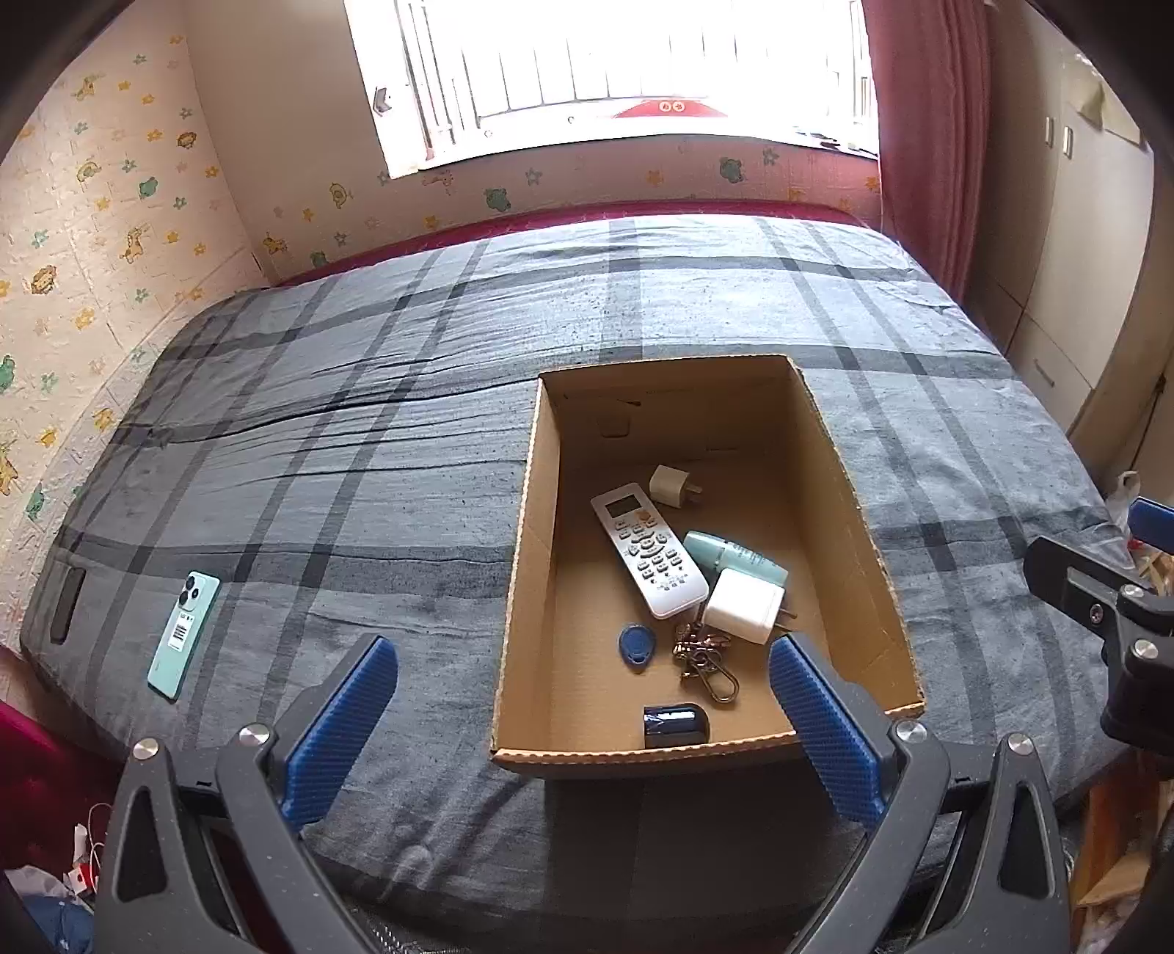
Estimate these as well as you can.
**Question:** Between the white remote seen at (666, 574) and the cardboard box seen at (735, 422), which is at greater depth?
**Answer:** The cardboard box, it's more distant.

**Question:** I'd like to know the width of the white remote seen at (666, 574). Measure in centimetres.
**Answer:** Looks like 4.7 centimetres.

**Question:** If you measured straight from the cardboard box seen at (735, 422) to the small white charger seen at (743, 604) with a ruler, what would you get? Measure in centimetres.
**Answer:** It comes to 17.7 centimetres.

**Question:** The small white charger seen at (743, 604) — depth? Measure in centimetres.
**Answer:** 30.3 centimetres.

